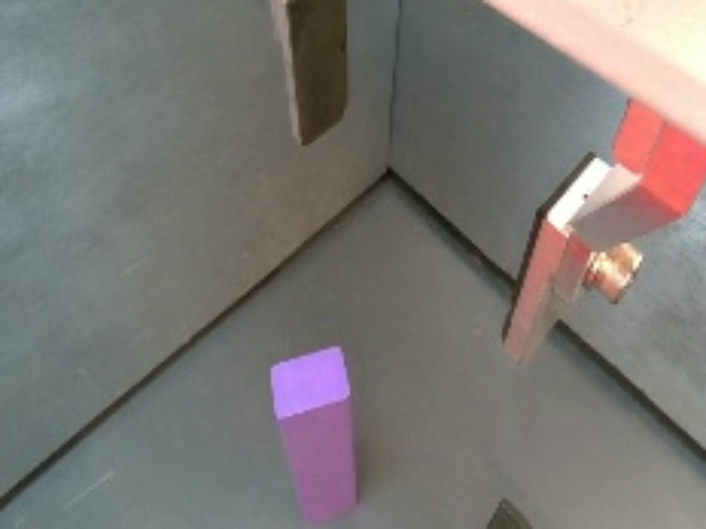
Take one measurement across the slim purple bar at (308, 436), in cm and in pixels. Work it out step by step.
Physical size ≈ 3.0 cm
Edges: (285, 440), (351, 431)
Apparent size = sqrt((351 - 285)^2 + (440 - 431)^2) = 67 px
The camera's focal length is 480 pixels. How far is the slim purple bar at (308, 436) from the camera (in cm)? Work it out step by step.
Distance = focal length * physical size / apparent size = 480 * 3.0 / 67 = 21.5 cm
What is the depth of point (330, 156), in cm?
37.9
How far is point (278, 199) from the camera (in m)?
0.358
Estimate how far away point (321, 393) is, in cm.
20.5
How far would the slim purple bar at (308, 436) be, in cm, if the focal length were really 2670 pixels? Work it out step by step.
Distance = focal length * physical size / apparent size = 2670 * 3.0 / 67 = 119.6 cm
